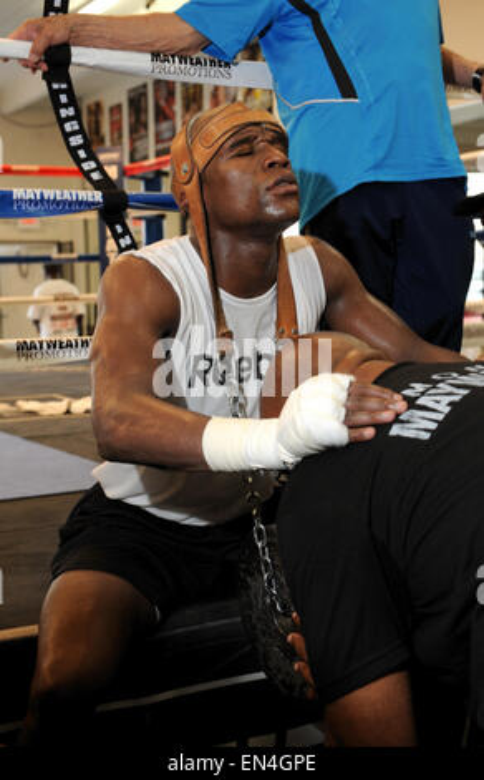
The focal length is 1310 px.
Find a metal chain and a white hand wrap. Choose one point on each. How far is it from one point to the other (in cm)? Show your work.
Metal chain: pixel (249, 483), depth ≈ 177.8 cm
White hand wrap: pixel (284, 430), depth ≈ 151.8 cm
Difference in the image plane ≈ 8.9 cm
Depth difference = 177.8 − 151.8 = 26.0 cm
Total distance = √(difference in the image plane² + depth difference²) = √(8.9² + 26.0²) = 27.5 cm
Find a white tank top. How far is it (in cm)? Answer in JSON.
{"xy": [206, 379], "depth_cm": 191.3}
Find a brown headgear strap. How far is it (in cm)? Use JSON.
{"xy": [191, 185], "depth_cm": 194.7}
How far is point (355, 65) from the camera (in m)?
2.089
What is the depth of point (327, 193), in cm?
213.8
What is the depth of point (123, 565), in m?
1.811
